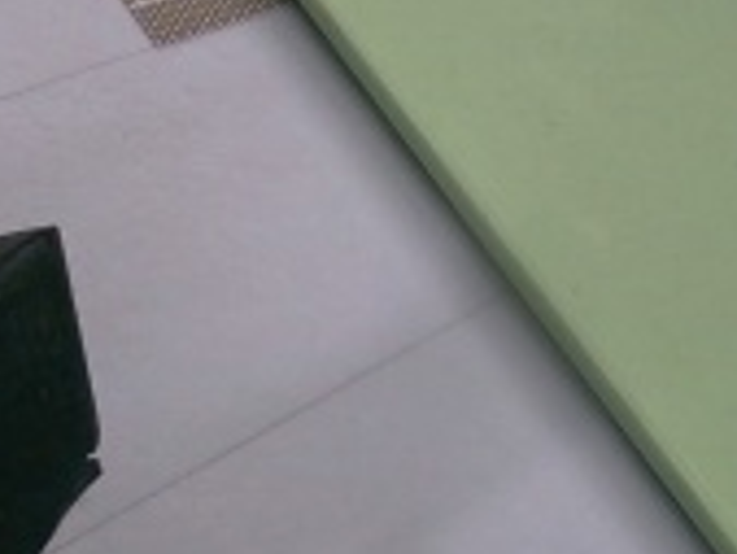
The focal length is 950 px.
- What's the distance between the surface at (573, 250) and the surface at (198, 102)?
a: 2.0 inches b: 3.6 inches c: 6.3 inches
- b
- Tell me the distance between the surface at (281, 460) and the surface at (704, 303).
a: 4.1 inches b: 8.6 inches c: 1.9 inches
- a
- Give the depth of the surface at (220, 76) relative to the camera.
a: 4.1 inches b: 8.9 inches
- b
- Can you measure the surface at (202, 451) to the surface at (220, 76)?
a: 3.6 inches b: 2.1 inches c: 6.2 inches d: 10.7 inches
- a
- Pick the nearer of the surface at (704, 303) and the surface at (202, 451).
a: the surface at (704, 303) b: the surface at (202, 451)
- b
- Could you check which is nearer to the camera, the surface at (573, 250) or the surface at (281, 460)?
a: the surface at (573, 250) b: the surface at (281, 460)
- b
